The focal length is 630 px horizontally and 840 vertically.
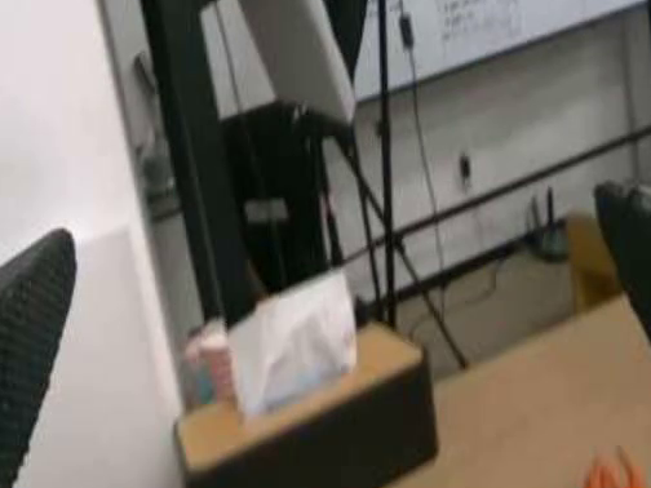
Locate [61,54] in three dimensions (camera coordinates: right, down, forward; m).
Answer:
(-0.234, -0.125, 0.532)

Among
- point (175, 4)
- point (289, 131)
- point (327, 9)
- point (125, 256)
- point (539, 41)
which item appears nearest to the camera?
point (125, 256)

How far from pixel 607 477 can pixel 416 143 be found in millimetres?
2392

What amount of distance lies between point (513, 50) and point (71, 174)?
247.1 centimetres

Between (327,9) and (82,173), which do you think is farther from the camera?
(327,9)

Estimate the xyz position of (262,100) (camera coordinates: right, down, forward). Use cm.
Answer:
(-27.3, -46.6, 268.7)

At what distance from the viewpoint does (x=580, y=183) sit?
314.4 cm

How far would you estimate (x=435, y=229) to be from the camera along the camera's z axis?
2935 millimetres

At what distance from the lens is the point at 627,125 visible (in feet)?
10.550

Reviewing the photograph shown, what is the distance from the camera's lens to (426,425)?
59.2 cm

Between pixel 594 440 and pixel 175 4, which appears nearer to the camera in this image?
pixel 594 440

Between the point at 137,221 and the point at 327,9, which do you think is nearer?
the point at 137,221

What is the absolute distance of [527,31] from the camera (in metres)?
2.705

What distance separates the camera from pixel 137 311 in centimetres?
54.9

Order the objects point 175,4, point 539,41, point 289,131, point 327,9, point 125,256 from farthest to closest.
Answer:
point 539,41
point 289,131
point 327,9
point 175,4
point 125,256

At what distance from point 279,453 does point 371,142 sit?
88.44 inches

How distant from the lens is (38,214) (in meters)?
0.547

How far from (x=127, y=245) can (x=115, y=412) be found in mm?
113

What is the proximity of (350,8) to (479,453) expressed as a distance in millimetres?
773

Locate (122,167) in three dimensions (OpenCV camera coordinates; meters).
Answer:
(-0.188, -0.052, 0.564)

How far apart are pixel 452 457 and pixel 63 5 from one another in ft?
1.548

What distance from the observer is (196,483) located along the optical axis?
520 millimetres

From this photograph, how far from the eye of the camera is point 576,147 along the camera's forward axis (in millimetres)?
3138
